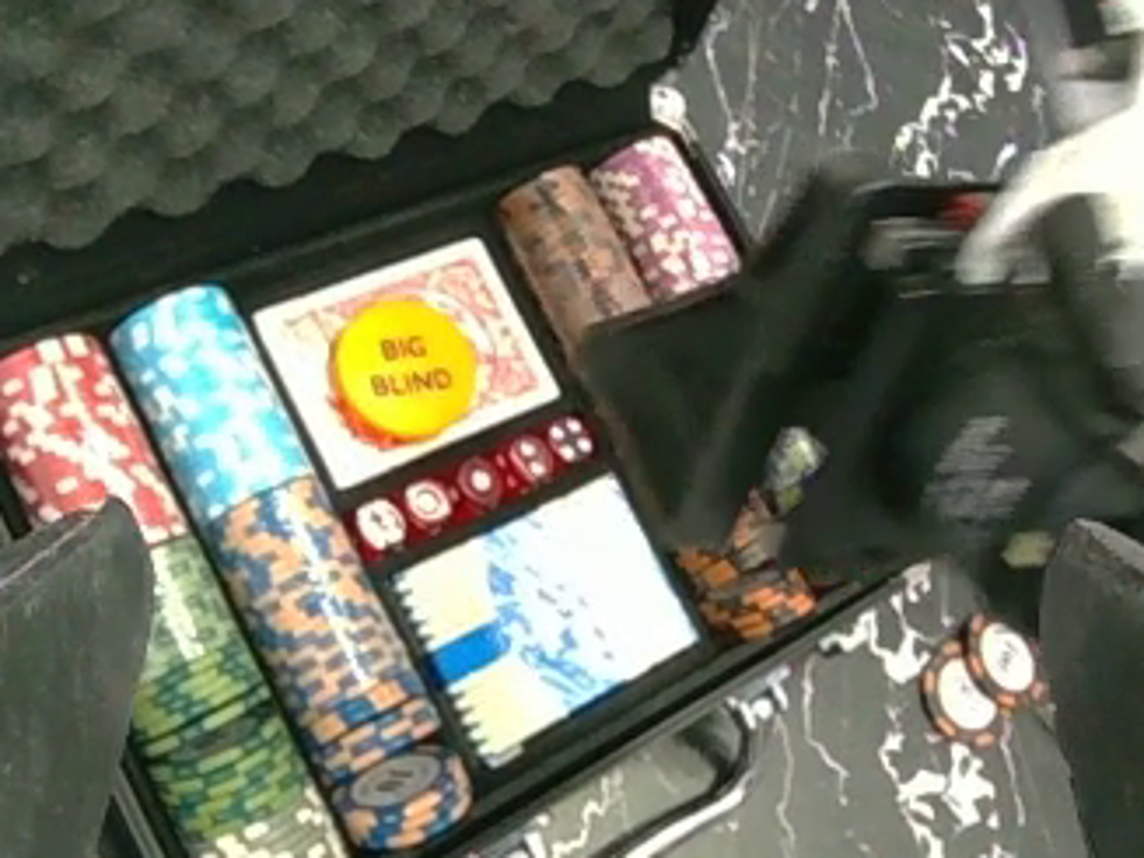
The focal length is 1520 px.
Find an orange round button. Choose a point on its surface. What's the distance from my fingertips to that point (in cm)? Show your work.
Where the fingertips would meet: pixel (584, 539), depth ≈ 14.9 cm
Orange round button: pixel (404, 362), depth ≈ 50.2 cm
Forward = object depth − fingertip depth = 50.2 − 14.9 = 35.3 cm
Right of the fingertips ≈ -6.5 cm
Down from the fingertips ≈ -1.6 cm
Total distance = √(forward² + right² + down²) = √(35.3² + (-6.5)² + (-1.6)²) = 35.9 cm
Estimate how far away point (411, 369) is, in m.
0.501
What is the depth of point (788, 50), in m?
0.681
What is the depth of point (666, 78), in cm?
58.1
